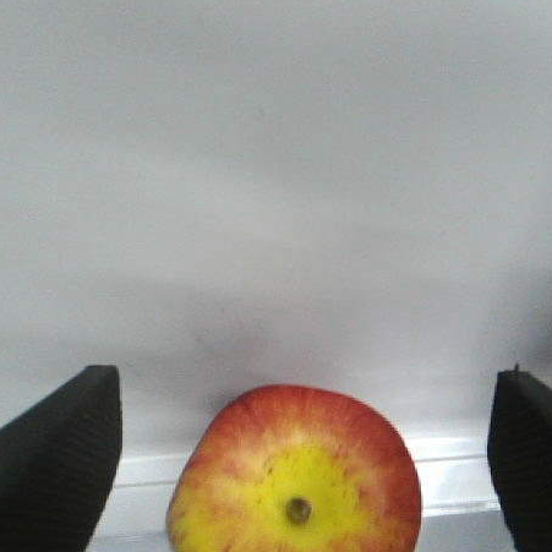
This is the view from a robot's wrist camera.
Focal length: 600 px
How much more must the gripper move forward for its fingers to be level with the apple?

~3.6 cm.

How far apart sideways are the gripper tips and the apple, and in what direction?

0.3 cm left.

Homework: in the wrist camera image, how far above or below the gripper axis is the apple?

4.7 cm down.

